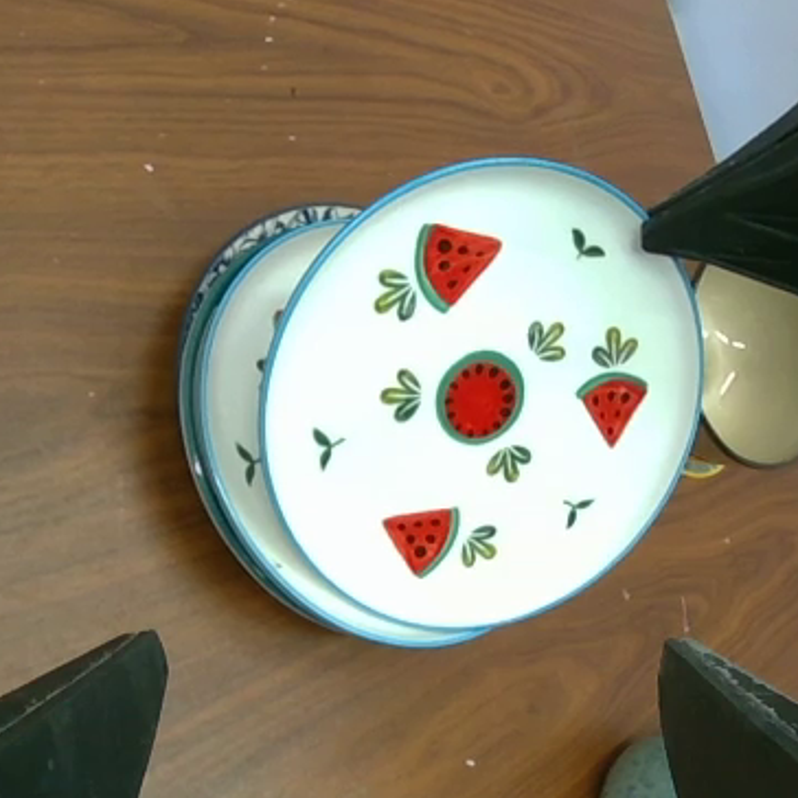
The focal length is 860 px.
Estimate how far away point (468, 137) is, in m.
0.53
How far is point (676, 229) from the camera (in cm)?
34.5
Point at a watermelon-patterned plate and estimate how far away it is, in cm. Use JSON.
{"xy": [487, 365], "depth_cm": 36.9}
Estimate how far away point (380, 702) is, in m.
0.42
